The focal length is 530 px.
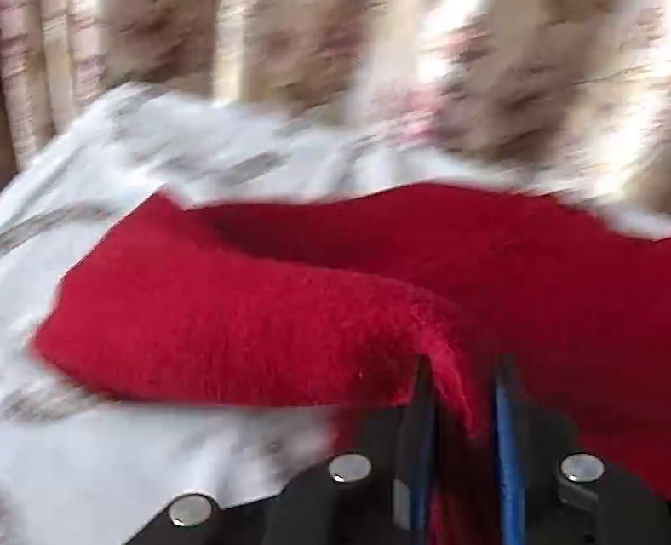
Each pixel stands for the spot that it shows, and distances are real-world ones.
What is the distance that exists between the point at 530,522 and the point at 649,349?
273 mm

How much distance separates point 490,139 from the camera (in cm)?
57.9

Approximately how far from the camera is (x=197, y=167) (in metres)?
0.373

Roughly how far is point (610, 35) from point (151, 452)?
0.577m

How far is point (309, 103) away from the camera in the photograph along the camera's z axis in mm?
650

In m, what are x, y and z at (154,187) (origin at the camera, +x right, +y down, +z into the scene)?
(-0.129, -0.056, 0.351)

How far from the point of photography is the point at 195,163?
0.377 meters

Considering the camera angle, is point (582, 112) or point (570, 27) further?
point (582, 112)

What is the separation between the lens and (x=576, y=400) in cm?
26.0

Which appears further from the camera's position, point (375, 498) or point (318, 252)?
point (318, 252)

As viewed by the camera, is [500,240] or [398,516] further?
[500,240]

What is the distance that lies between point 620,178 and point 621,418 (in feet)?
1.205

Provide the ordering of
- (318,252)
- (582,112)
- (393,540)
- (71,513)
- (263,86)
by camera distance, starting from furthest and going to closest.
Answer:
(263,86) → (582,112) → (318,252) → (71,513) → (393,540)

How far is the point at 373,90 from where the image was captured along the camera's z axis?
61.9cm

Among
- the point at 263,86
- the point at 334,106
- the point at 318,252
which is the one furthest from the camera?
the point at 334,106

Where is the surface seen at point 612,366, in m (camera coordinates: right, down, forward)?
(0.161, 0.059, 0.277)

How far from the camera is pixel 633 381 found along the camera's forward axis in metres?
0.269

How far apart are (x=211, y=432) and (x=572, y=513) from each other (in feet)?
0.656

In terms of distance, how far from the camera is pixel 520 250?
334 millimetres

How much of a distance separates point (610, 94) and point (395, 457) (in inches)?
22.00

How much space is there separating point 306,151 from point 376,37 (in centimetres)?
25.7

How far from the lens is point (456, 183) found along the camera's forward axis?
36.8 cm

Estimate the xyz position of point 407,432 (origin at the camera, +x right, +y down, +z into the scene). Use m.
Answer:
(0.012, 0.029, 0.090)
